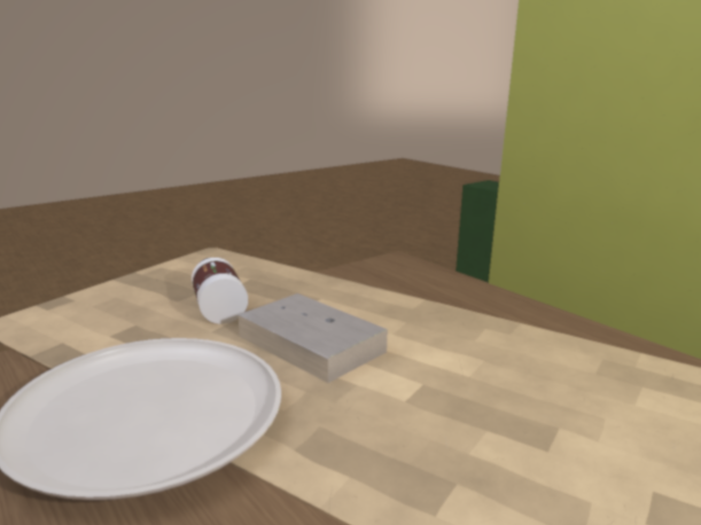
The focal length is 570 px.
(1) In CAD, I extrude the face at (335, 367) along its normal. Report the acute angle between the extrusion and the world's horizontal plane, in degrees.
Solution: 0°.
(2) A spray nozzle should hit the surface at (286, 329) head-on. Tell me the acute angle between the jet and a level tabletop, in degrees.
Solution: 89°.
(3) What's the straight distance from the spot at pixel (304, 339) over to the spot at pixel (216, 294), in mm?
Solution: 123 mm.
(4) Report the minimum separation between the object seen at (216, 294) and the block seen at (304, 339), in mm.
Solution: 24 mm.
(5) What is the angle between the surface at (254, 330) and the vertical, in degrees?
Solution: 1°.
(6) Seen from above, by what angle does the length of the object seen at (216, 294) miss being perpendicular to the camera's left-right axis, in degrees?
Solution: 21°.
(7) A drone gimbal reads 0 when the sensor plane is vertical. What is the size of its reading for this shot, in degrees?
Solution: 19°.
